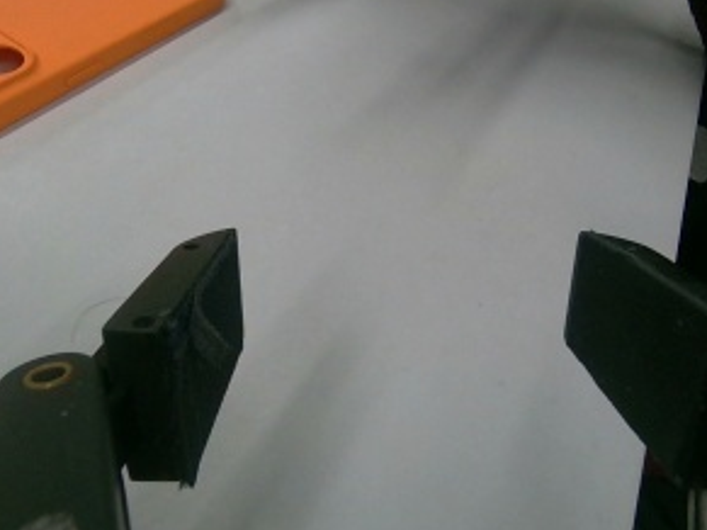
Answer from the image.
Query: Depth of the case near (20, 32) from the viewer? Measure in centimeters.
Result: 20.2 cm
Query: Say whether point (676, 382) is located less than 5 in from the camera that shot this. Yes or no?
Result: yes
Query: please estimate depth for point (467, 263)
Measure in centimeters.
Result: 20.5 cm
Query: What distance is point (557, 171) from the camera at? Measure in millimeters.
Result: 248 mm
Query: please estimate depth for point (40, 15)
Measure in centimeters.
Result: 21.0 cm
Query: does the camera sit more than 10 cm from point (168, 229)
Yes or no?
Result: yes
